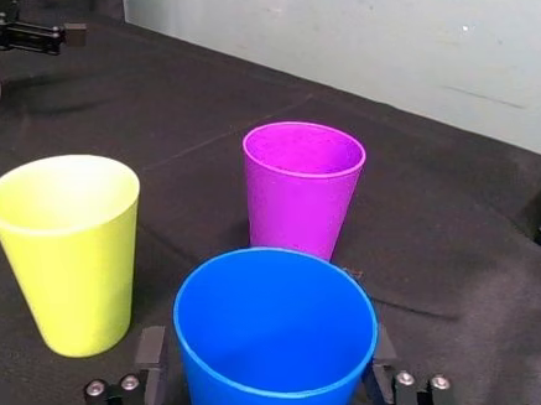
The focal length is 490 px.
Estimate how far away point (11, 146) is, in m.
0.418
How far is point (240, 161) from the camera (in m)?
0.415
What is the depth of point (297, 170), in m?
0.300
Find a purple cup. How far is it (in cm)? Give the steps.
Position in the image: (297, 203)
Edge pixels: (246, 177), (351, 197)
Size in the image = sqrt((351 - 246)**2 + (197 - 177)**2) = 107 px
True size ~ 5.4 cm
Distance from the camera = focal length * true size / size in the image = 490 * 5.4 / 107 = 24.7 cm
